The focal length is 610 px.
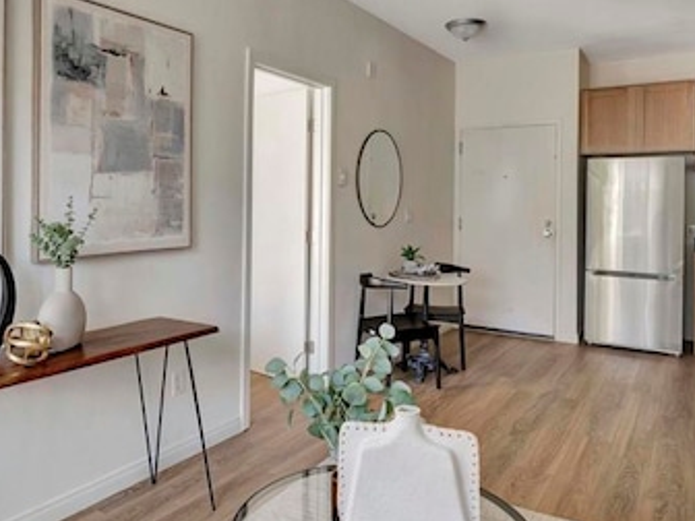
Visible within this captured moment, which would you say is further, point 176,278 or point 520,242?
point 520,242

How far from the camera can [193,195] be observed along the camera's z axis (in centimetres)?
279

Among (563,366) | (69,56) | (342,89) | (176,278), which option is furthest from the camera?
(563,366)

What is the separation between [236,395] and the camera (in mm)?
3201

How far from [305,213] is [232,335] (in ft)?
3.53

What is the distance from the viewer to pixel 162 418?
2.73 meters

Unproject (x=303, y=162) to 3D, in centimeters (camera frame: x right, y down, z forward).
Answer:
(-29, -63, 387)

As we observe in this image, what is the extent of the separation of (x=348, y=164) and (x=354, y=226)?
1.39 ft

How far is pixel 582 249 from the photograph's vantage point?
5.30 m

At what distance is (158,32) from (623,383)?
3.60m

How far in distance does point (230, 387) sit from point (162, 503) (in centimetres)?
75

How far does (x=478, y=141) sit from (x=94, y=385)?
4.13m

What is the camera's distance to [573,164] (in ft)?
17.0

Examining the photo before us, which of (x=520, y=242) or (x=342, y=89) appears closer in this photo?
(x=342, y=89)

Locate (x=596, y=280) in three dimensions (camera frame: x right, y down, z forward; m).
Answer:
(2.04, 0.14, 5.18)

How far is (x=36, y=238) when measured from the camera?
2.05m

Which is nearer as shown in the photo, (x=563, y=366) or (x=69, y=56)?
(x=69, y=56)

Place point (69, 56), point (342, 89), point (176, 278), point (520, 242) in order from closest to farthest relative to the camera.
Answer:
point (69, 56) → point (176, 278) → point (342, 89) → point (520, 242)

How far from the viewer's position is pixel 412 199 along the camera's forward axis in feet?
16.1

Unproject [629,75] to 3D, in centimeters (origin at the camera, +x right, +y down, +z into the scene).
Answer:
(254, -168, 554)

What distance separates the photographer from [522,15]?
4.19m

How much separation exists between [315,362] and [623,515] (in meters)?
1.95

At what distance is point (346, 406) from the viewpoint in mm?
1536
